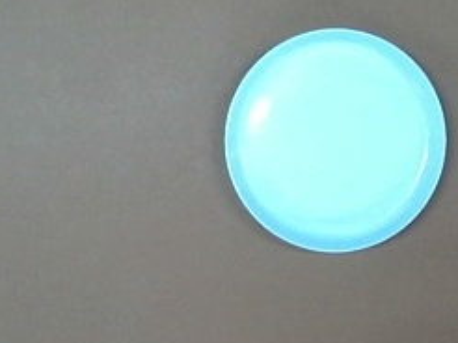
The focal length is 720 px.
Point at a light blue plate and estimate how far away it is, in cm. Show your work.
Pixel: (336, 122)
Edge pixels: (336, 28), (336, 252)
Size in the image = 252 - 28 = 224 px
Real size ~ 18.6 cm
Depth = focal length * real size / size in the image = 720 * 18.6 / 224 = 59.8 cm
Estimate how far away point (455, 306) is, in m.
0.644
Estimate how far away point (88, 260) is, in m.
0.645
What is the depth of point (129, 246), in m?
0.642
